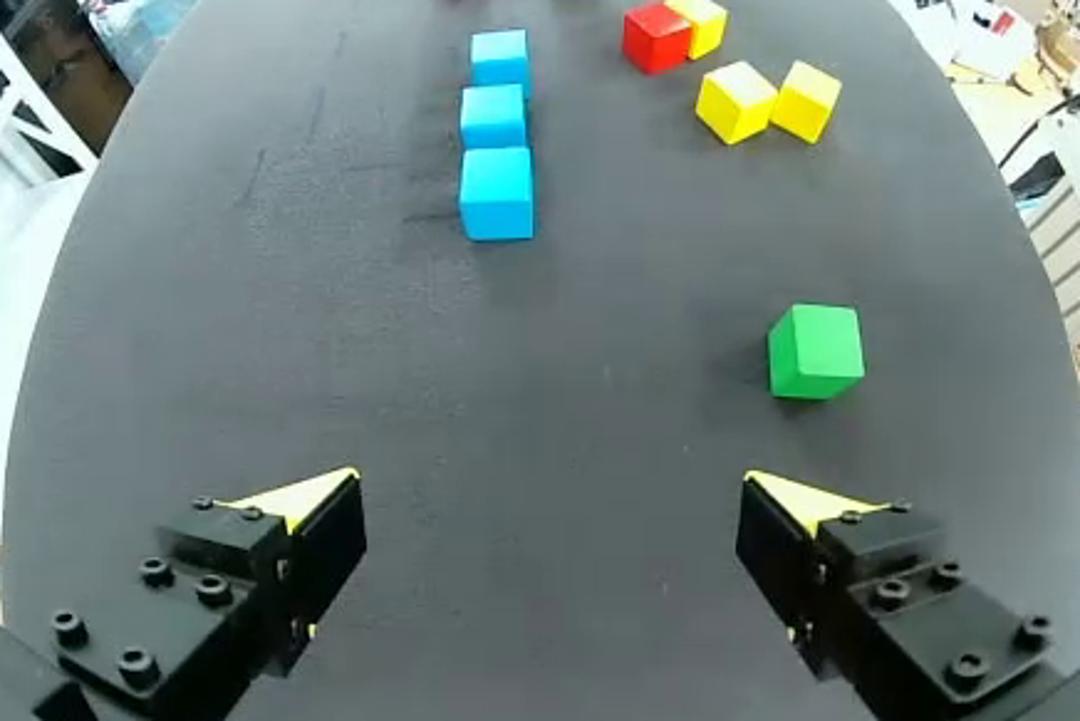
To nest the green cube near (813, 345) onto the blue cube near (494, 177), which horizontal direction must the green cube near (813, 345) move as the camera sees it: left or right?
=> Left
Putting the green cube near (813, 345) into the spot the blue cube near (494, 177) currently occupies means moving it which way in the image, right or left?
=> Left
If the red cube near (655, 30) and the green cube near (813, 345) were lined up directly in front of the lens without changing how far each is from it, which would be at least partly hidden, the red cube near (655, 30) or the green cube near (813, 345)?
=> The red cube
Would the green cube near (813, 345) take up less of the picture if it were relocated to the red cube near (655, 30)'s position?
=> Yes
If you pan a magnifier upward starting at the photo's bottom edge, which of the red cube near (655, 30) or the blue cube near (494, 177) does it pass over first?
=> The blue cube
